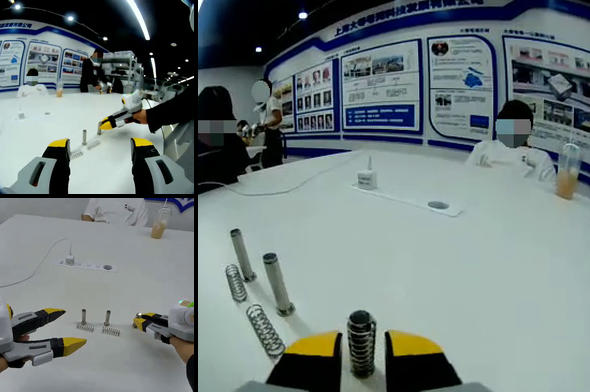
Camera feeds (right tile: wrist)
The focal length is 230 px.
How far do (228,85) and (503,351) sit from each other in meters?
5.326

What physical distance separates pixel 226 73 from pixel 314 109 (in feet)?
8.334

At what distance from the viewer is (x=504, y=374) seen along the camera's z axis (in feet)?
0.357

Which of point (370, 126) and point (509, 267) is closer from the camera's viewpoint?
point (509, 267)

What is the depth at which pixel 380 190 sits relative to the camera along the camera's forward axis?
493 mm

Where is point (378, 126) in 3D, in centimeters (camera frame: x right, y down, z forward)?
(-16.0, -82.8, 258.4)

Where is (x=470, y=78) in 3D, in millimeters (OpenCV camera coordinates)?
(733, -1101, 1829)

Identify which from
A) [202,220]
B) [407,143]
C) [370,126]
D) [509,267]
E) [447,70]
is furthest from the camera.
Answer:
[370,126]

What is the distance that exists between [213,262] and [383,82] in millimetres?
2565

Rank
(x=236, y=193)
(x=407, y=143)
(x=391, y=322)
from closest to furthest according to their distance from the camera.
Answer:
(x=391, y=322), (x=236, y=193), (x=407, y=143)

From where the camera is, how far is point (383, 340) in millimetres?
142

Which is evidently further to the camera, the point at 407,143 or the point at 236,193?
the point at 407,143

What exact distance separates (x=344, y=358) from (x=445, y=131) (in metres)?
2.227

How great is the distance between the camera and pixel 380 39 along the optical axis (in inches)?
86.42

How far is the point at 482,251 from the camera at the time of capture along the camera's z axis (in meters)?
0.274

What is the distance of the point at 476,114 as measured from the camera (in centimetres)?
191.0

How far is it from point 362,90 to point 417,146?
1.011 m

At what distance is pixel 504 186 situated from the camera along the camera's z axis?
0.625m

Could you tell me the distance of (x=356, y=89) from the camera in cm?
260.9

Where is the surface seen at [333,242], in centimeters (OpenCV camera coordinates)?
(-7.8, 5.9, 27.8)

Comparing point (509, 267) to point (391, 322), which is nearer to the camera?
point (391, 322)

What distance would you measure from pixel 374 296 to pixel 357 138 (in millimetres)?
2809

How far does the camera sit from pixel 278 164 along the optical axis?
7.338 ft
